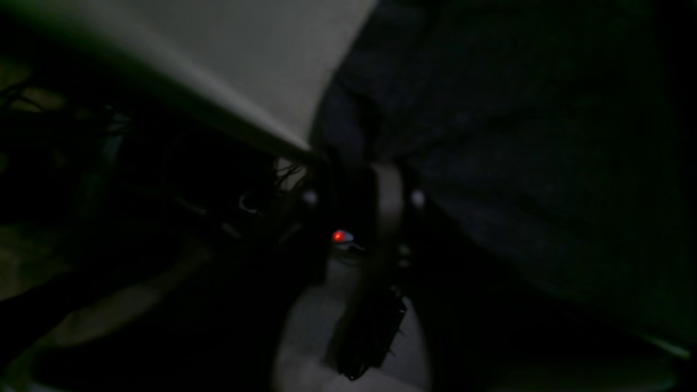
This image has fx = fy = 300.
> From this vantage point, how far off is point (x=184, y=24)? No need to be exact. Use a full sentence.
Point (x=184, y=24) has a depth from the camera of 0.10 m.
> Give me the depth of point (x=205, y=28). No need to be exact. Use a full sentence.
The scene depth at point (x=205, y=28) is 0.10 m.
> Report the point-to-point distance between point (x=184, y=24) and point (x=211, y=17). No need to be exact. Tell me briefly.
Straight-line distance, point (x=184, y=24) to point (x=211, y=17): 0.01 m.
